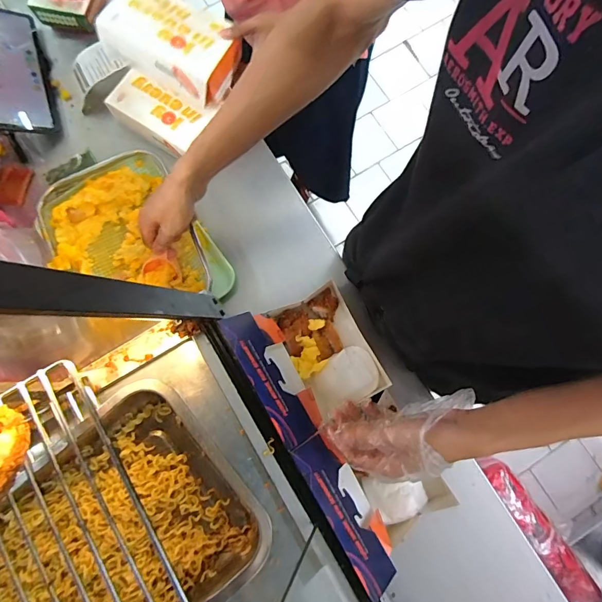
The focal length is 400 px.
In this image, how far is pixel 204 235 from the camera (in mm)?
674

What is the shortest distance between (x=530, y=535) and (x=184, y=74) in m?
1.213

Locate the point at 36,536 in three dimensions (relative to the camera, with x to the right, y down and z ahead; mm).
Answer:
(-262, 234, 401)

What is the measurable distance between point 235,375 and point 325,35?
0.380 m

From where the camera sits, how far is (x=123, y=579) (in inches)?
15.32

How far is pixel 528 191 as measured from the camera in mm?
235

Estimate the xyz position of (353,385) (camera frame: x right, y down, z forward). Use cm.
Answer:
(7.6, 12.3, 58.6)

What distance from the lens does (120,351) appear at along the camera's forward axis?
511 millimetres

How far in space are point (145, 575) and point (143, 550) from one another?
22 mm

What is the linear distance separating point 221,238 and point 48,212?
0.293m

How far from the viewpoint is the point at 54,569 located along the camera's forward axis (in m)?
0.393

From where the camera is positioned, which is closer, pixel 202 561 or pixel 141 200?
pixel 202 561

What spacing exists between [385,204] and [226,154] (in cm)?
20.1

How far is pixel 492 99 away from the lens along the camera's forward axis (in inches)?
9.50

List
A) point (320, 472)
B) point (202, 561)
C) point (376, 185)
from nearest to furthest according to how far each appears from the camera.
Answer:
point (202, 561) → point (320, 472) → point (376, 185)

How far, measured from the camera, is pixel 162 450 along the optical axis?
16.86 inches

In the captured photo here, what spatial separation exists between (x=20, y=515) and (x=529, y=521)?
1.066m

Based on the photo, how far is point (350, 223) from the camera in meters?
1.657

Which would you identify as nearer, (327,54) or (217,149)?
(327,54)

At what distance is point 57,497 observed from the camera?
417 mm

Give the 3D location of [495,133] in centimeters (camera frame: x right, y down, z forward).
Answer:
(12.1, -10.5, 25.3)

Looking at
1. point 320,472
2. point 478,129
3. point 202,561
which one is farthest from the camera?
point 320,472

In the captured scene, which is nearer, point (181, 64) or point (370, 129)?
point (181, 64)
